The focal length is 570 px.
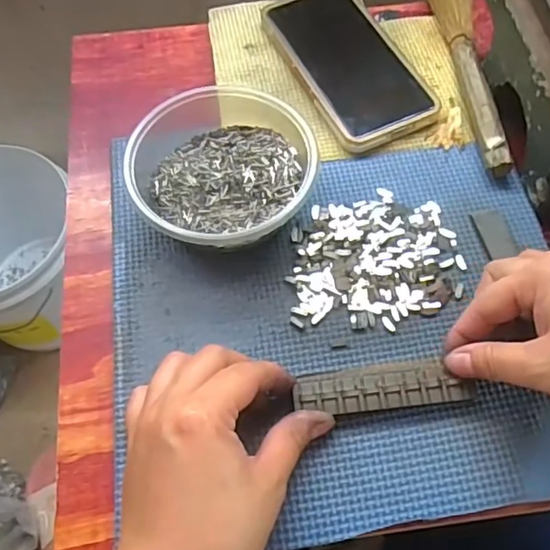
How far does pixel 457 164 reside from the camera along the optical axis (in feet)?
1.293

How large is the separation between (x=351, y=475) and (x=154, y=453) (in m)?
0.108

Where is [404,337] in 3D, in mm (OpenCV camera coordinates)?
(76, 37, 335)

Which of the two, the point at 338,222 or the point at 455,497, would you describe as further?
the point at 338,222

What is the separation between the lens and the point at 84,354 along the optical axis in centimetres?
34.3

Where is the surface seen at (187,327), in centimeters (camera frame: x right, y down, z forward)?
(-5.2, 3.1, 34.2)

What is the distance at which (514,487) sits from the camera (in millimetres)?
298

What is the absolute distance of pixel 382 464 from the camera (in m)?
0.302

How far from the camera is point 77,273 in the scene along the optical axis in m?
0.369

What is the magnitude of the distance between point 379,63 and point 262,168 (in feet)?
0.478

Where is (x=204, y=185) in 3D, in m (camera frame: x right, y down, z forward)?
(-0.045, -0.056, 0.361)

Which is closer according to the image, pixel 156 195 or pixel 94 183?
pixel 156 195

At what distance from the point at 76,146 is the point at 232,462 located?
0.910 ft

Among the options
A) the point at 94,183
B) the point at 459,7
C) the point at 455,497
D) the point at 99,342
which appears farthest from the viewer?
the point at 459,7

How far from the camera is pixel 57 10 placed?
688 mm

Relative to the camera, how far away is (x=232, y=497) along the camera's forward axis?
24.3 centimetres

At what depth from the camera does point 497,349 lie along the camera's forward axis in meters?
0.286

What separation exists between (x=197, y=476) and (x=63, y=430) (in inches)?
4.73

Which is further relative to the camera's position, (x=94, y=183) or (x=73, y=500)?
(x=94, y=183)

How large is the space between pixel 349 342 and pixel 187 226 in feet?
0.391

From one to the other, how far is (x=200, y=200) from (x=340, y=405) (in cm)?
15.1

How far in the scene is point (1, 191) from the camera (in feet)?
3.406

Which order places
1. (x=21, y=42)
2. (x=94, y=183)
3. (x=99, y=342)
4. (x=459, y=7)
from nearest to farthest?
(x=99, y=342) → (x=94, y=183) → (x=459, y=7) → (x=21, y=42)
